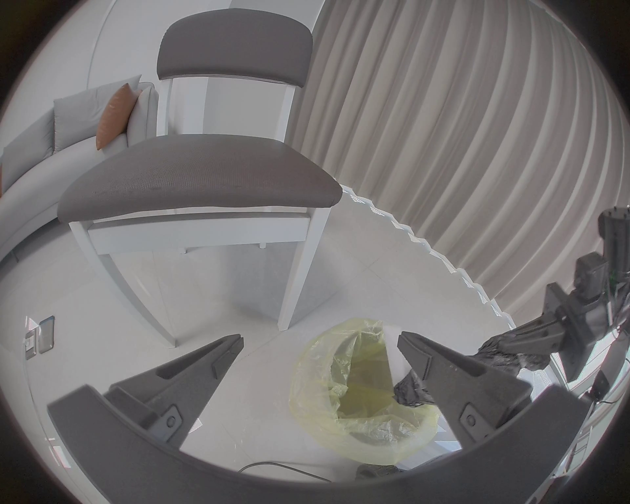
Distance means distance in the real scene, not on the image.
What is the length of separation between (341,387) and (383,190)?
141.8 cm

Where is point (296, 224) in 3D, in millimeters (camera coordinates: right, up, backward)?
(-27, 38, -236)

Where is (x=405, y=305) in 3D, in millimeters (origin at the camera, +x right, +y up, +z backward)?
(407, -244, -700)

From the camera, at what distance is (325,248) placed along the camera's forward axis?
850 mm

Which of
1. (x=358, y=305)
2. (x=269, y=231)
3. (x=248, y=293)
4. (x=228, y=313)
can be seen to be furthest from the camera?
(x=358, y=305)

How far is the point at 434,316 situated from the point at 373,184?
3.823 feet

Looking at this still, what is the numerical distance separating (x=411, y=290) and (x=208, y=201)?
0.908 metres

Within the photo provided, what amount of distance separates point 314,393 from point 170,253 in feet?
2.373

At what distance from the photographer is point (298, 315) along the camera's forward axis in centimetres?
54.8

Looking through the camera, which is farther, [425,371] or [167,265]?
[167,265]

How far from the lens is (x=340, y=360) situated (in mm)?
245

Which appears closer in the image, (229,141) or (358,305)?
(229,141)

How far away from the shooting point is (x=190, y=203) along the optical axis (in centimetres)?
14.2

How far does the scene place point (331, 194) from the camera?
0.681 feet

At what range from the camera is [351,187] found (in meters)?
1.584

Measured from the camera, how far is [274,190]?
6.91 inches

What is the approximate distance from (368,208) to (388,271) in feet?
2.505

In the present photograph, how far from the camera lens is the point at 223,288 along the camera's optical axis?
21.18 inches

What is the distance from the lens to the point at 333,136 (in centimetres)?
142.1

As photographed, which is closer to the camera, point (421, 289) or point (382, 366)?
point (382, 366)

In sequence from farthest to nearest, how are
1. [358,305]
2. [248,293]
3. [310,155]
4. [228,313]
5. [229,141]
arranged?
[310,155] > [358,305] > [248,293] > [228,313] > [229,141]

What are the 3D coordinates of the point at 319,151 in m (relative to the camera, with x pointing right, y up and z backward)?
(0.041, 1.051, -1.618)

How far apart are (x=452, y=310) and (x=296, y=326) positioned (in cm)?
85.2
